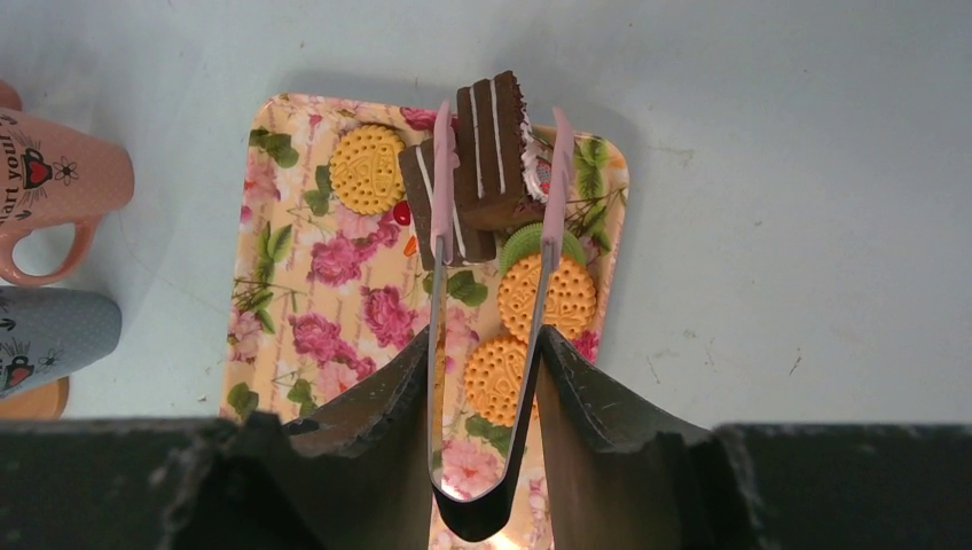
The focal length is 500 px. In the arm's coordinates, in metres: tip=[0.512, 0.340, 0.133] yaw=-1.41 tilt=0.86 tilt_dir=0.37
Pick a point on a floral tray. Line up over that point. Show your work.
Floral tray: pixel (329, 314)
Spot straight below the gripper: (537, 302)
Offset right in the picture ≈ -0.126 m
Offset up in the picture ≈ -0.011 m
Picture right, in the arm's axes = (cos(yaw), sin(yaw)) = (cos(-1.41), sin(-1.41)) = (0.160, -0.987)
Picture up, in the arm's axes = (-sin(yaw), cos(yaw)) = (0.987, 0.160)
Move = offset right × picture right + offset up × picture up = -0.126 × (0.160, -0.987) + (-0.011) × (0.987, 0.160) = (-0.031, 0.123) m
Goal = tip + move = (0.512, 0.340) + (-0.031, 0.123) = (0.481, 0.463) m
Length of the move = √((-0.031)² + 0.123²) = 0.127 m
Lined up already (within 0.02 m)? 0.127 ≥ 0.02, so no
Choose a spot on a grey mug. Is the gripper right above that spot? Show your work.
Grey mug: pixel (59, 321)
Spot straight below the gripper: (537, 302)
Offset right in the picture ≈ -0.284 m
Offset up in the picture ≈ -0.014 m
Picture right, in the arm's axes = (cos(yaw), sin(yaw)) = (cos(-1.41), sin(-1.41)) = (0.160, -0.987)
Picture up, in the arm's axes = (-sin(yaw), cos(yaw)) = (0.987, 0.160)
Move = offset right × picture right + offset up × picture up = -0.284 × (0.160, -0.987) + (-0.014) × (0.987, 0.160) = (-0.059, 0.278) m
Goal = tip + move = (0.512, 0.340) + (-0.059, 0.278) = (0.453, 0.618) m
Length of the move = √((-0.059)² + 0.278²) = 0.284 m
Lined up (within 0.02 m)? 0.284 ≥ 0.02, so no
